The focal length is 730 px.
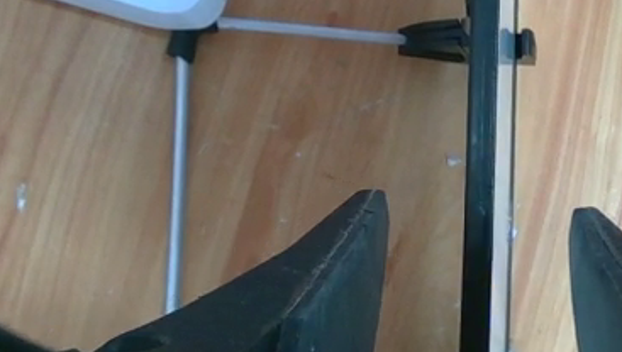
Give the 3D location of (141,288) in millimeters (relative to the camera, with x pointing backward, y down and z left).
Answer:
(-308, 43, 63)

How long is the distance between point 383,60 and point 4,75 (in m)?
0.15

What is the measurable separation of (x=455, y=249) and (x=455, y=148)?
5.0cm

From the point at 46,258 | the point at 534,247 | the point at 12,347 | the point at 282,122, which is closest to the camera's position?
the point at 12,347

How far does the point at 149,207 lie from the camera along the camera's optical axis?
309 mm

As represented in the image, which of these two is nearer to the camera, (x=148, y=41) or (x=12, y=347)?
(x=12, y=347)

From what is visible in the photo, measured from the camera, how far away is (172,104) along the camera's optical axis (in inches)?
12.33

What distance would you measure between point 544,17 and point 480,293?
0.930 ft

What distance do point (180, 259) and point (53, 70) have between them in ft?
0.28

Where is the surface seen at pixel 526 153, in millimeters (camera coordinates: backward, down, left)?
(-371, -11, -112)

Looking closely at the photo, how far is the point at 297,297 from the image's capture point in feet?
0.30

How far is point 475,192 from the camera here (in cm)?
13.5

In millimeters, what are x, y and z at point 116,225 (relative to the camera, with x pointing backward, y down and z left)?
(-305, 18, 72)

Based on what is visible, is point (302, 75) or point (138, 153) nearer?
point (138, 153)

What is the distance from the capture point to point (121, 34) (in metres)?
0.31

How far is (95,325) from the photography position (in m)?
0.30

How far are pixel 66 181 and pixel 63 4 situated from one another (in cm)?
6.8

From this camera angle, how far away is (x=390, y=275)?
0.34m

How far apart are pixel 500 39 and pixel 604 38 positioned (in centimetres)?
28.7

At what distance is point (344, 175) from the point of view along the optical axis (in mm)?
335

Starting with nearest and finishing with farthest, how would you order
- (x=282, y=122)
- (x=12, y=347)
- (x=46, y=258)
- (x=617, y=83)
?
(x=12, y=347)
(x=46, y=258)
(x=282, y=122)
(x=617, y=83)

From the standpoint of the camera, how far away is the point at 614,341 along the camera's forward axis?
0.08 metres

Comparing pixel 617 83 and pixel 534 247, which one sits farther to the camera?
pixel 617 83
